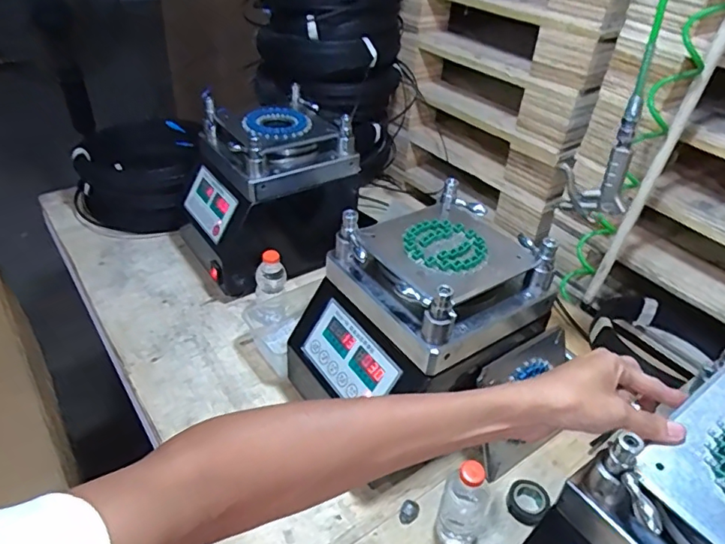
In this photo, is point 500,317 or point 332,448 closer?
point 332,448

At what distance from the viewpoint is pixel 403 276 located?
62.8 centimetres

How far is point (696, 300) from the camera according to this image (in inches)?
36.34

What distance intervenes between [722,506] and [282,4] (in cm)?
121.1

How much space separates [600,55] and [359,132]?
51.9 centimetres

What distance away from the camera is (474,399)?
0.403 meters

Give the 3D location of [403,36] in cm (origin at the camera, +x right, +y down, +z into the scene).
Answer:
(10.1, -58.2, 130.9)

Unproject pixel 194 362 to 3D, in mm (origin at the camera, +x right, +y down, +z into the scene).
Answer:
(-270, 146, 853)

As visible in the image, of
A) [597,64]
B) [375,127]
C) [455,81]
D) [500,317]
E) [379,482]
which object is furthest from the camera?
[455,81]

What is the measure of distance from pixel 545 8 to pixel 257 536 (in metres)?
1.016

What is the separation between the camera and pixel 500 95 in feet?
4.068

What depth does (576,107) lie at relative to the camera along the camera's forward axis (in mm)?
1036

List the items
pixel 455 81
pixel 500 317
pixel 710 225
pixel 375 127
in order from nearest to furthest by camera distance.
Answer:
pixel 500 317, pixel 710 225, pixel 375 127, pixel 455 81

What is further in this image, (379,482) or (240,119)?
(240,119)

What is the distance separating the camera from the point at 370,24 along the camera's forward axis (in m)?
1.171

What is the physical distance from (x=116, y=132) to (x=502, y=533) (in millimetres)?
1143

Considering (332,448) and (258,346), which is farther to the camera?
(258,346)

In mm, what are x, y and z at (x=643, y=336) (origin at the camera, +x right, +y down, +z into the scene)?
(546, 125, 1028)

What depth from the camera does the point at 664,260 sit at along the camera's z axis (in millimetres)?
1009

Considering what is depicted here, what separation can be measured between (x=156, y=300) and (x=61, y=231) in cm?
33.6

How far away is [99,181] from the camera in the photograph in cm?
109.1

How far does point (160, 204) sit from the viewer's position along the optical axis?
1.107m

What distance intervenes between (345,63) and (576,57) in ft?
1.626
